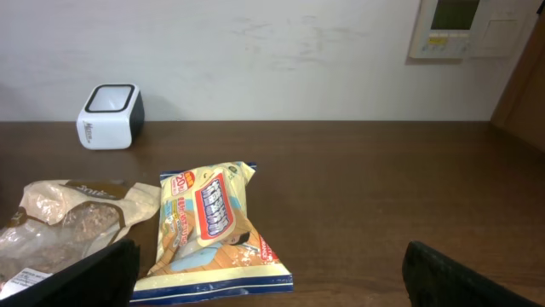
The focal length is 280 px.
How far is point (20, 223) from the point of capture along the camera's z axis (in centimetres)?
28.0

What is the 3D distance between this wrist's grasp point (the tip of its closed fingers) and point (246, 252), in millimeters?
156

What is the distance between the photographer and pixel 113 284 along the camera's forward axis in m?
0.08

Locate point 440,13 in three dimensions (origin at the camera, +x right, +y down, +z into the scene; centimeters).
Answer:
(34.5, -28.1, 55.3)

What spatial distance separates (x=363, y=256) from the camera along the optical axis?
0.31m

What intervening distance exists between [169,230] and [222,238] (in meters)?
0.07

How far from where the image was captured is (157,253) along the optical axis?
0.940 feet

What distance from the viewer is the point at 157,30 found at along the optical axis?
0.54m

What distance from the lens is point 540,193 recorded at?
16.49 inches

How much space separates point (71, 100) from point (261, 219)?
20.79 inches

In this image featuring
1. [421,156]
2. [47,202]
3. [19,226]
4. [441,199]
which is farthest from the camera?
[421,156]

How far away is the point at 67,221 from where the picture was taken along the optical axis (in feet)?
0.97

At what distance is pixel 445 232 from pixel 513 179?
0.22m

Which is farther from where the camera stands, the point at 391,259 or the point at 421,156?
the point at 421,156

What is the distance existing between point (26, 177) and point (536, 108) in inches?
37.54

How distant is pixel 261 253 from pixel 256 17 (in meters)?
0.46

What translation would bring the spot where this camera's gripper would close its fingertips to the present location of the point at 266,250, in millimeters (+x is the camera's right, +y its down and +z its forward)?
(-2, 51, 147)

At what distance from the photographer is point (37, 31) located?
0.53 meters

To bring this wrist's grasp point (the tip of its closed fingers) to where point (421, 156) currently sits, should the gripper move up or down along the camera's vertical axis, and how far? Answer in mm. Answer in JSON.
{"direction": "up", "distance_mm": 27}

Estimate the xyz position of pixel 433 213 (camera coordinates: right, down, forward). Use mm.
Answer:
(221, 83, 371)

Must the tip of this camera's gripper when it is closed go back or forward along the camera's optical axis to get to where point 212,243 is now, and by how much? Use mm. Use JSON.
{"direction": "forward", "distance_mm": 168}

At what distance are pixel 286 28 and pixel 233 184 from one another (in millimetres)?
373

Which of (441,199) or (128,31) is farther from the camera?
(128,31)

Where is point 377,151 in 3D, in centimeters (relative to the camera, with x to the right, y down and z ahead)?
(20.5, -0.2, 52.5)

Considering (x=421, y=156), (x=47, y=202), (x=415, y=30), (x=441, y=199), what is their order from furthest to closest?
(x=415, y=30) > (x=421, y=156) > (x=441, y=199) > (x=47, y=202)

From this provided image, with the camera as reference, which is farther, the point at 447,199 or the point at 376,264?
the point at 447,199

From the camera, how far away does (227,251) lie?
9.54 inches
